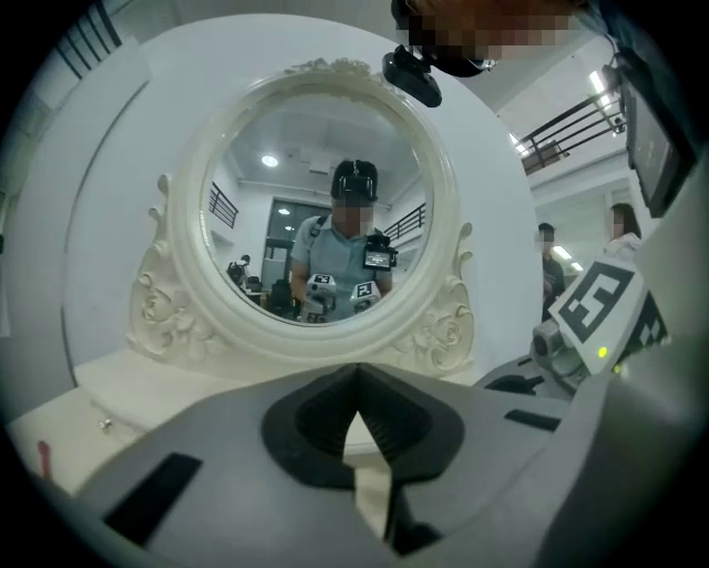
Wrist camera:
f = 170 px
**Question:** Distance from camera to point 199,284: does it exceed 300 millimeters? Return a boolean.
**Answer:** false

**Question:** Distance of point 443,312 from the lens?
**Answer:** 275 millimeters

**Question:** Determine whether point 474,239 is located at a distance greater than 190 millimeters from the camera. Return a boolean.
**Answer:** true

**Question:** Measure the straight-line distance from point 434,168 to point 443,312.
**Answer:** 295 millimeters

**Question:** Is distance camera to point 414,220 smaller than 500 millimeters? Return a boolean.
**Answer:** true

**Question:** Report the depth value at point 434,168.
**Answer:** 294 millimeters

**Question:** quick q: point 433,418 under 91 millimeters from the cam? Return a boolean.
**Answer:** true

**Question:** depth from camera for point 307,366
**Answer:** 230 millimeters

